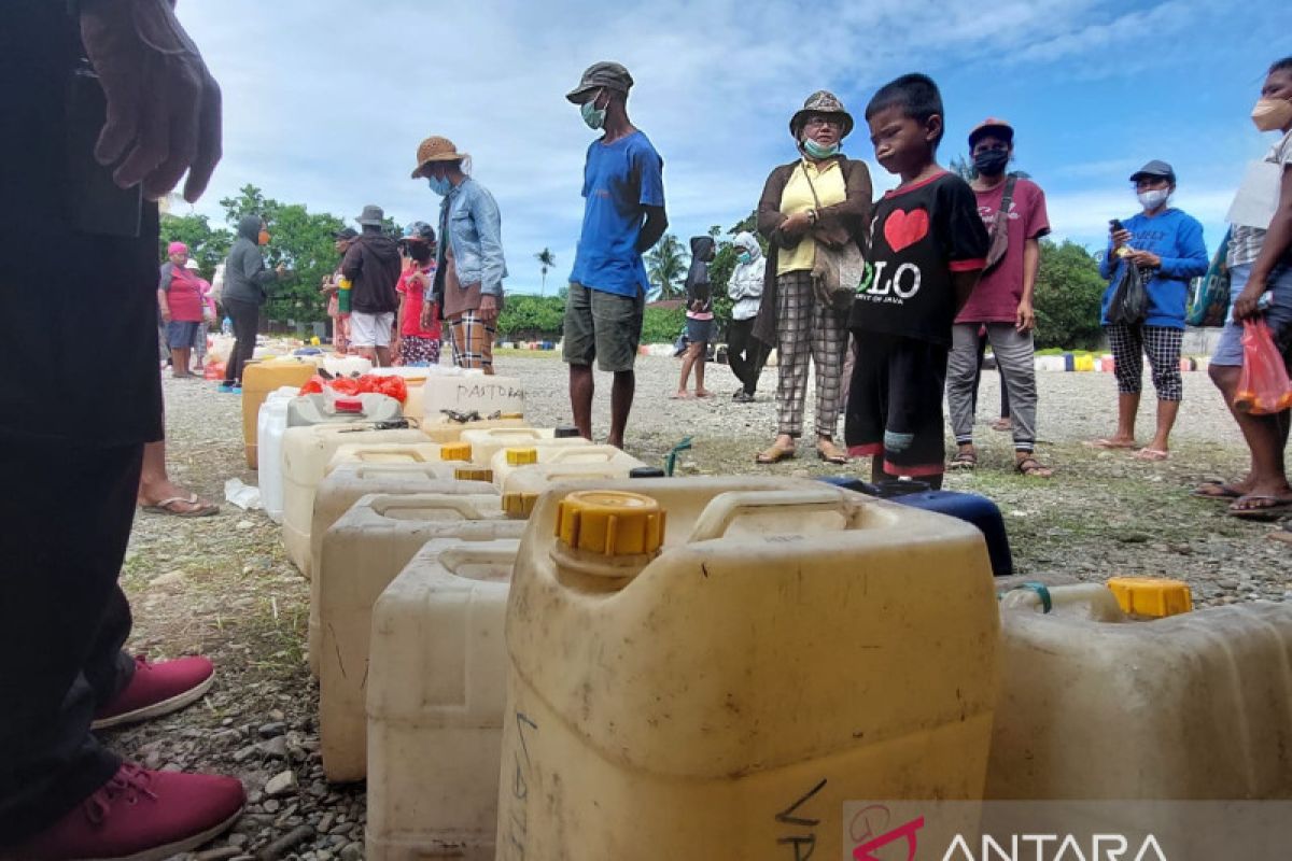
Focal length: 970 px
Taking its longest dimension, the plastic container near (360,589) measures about 0.34 m.
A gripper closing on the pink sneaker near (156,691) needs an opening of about 0.09 m.
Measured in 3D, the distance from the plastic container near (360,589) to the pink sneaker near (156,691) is 0.40 m.
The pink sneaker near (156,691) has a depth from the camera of 1.29 m.
